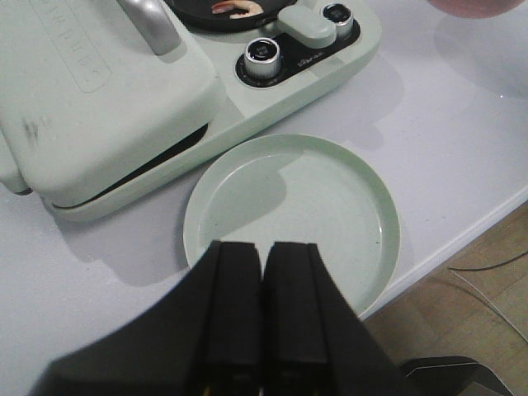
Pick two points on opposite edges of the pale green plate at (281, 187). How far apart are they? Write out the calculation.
Actual size ≈ 18.1 cm
Edge pixels: (197, 184), (398, 243)
Size in pixels = √((398 - 197)² + (243 - 184)²) = 209 px
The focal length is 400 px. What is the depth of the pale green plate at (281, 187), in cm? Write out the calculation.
Depth = focal length · actual size / size in pixels = 400 · 18.1 / 209 = 34.6 cm
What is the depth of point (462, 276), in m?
1.106
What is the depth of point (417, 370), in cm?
95.8
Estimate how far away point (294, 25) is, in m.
0.350
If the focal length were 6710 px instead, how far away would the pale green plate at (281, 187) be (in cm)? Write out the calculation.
Depth = focal length · actual size / size in pixels = 6710 · 18.1 / 209 = 581.1 cm
